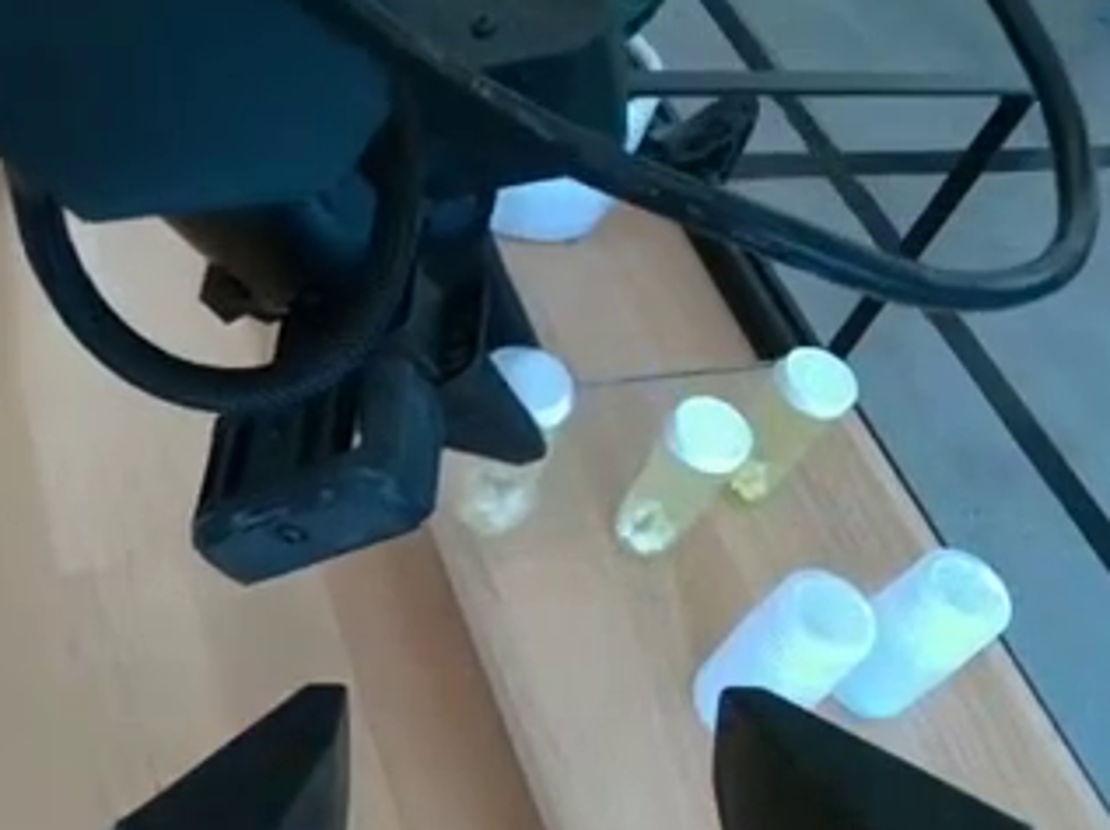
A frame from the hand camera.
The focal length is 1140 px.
> Find the true width of the small white cylindrical bottle @ 940,611.
about 1.3 inches
> How big is the small white cylindrical bottle @ 940,611 along its longest side?
about 2.6 inches
